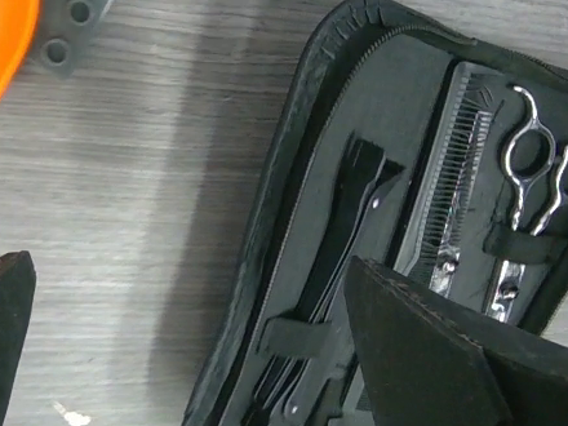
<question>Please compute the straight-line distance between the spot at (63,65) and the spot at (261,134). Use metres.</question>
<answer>0.084 m</answer>
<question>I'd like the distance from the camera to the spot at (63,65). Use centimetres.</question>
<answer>18.4 cm</answer>
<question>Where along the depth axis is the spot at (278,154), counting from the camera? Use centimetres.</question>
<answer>18.3 cm</answer>
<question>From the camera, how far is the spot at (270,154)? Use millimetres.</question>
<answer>183 mm</answer>
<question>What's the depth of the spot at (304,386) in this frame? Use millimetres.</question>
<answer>241 mm</answer>
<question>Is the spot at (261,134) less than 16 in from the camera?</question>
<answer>yes</answer>
